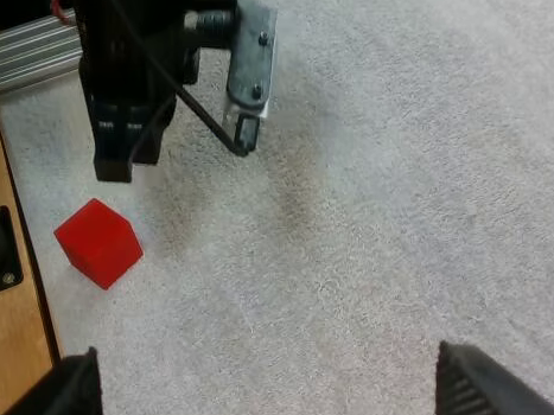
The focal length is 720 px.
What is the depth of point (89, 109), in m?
0.41
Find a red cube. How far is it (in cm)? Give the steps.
Pixel: (99, 243)
Endpoints: (74, 213), (126, 271)
Apparent span = sqrt((126 - 74)**2 + (271 - 213)**2) = 78 px
True span ~ 5.4 cm
Distance from the camera = focal length * true span / apparent span = 720 * 5.4 / 78 = 49.8 cm
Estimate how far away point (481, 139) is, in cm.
54.8
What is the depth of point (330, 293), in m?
0.48
